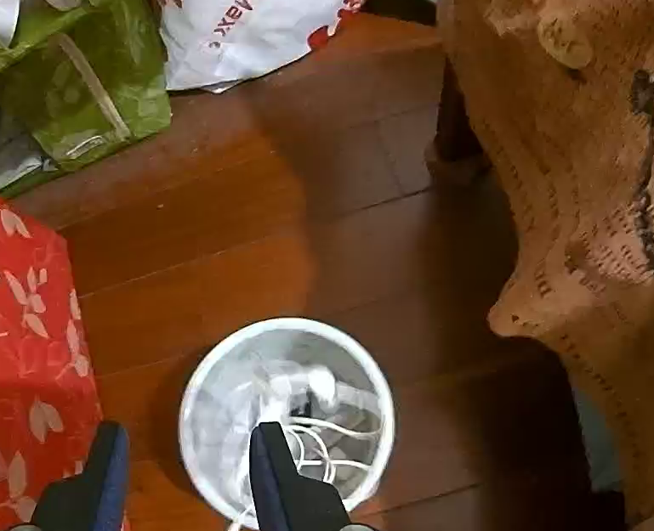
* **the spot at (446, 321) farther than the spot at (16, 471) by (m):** 0.244
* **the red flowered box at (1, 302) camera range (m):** 0.468
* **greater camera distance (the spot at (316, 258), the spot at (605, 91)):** spot at (316, 258)
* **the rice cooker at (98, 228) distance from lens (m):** Not in view.
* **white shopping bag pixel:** (247, 2)
